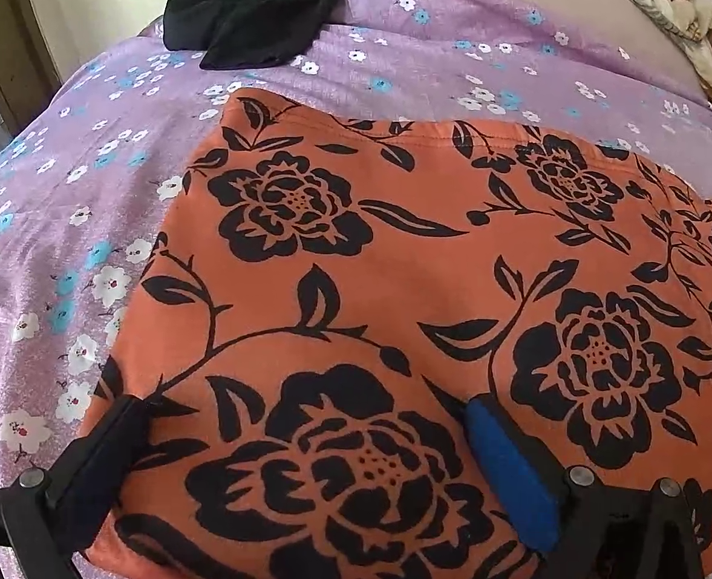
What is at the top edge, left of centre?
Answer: A piece of black fabric
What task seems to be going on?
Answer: The gripper seems to be handling or folding a patterned garment on a bed.
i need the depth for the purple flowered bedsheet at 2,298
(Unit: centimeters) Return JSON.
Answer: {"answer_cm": 14.9}
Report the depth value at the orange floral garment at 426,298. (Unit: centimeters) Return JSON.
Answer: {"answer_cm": 13.4}
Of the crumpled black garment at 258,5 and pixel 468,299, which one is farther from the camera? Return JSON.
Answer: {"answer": "crumpled black garment at 258,5"}
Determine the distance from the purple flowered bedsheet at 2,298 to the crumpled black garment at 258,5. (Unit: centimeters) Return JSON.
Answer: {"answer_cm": 45.2}
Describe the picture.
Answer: Two gripper jaws reach over an orange cloth item with black flowers, lying on a purple sheet with white and blue flowers, with a piece of black fabric behind it.
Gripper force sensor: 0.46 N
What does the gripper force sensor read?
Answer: The gripper force sensor reads 0.46 N.
